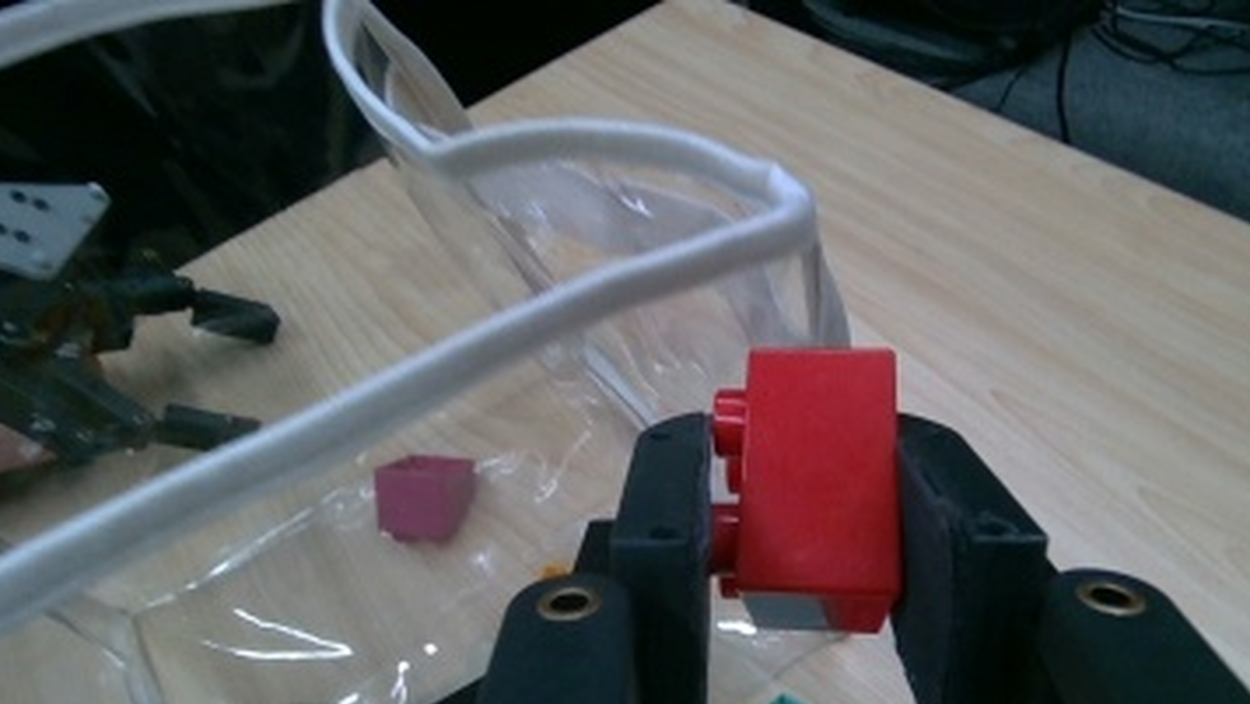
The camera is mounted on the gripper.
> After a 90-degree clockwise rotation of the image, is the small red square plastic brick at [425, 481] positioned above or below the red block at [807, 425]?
above
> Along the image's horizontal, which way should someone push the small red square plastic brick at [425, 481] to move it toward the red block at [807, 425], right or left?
right
